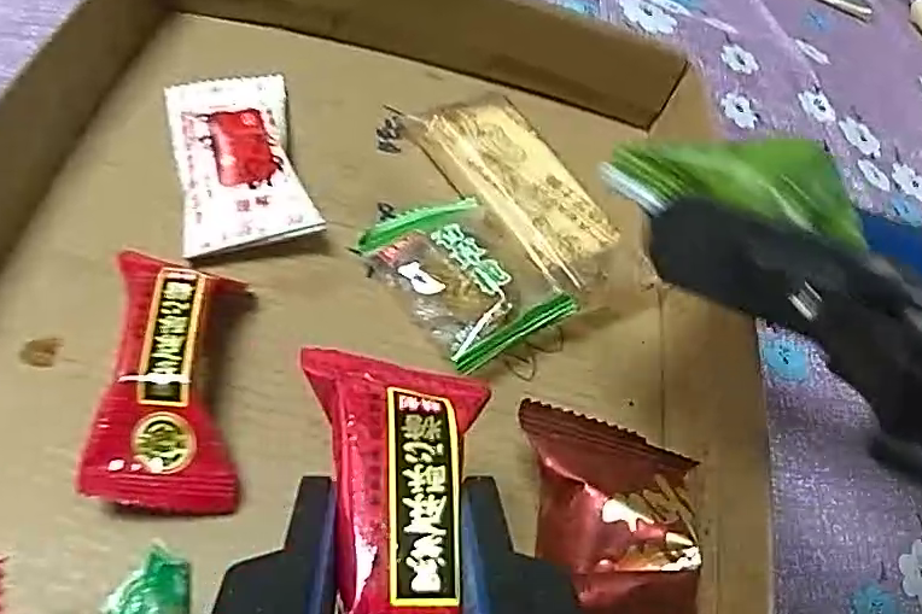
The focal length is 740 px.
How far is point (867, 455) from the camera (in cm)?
20.4
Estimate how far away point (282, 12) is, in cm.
25.5
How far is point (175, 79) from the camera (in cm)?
23.7
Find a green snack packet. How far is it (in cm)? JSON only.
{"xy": [777, 176], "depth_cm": 12.8}
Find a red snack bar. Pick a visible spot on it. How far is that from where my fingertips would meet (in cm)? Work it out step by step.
Where the fingertips would meet: at (390, 510), depth ≈ 13.1 cm
Red snack bar: at (155, 449), depth ≈ 15.4 cm
Forward = object depth - fingertip depth = 15.4 - 13.1 = 2.3 cm
Right of the fingertips ≈ -5.1 cm
Down from the fingertips ≈ -0.6 cm
Total distance = sqrt(forward^2 + right^2 + down^2) = sqrt(2.3^2 + (-5.1)^2 + (-0.6)^2) = 5.6 cm
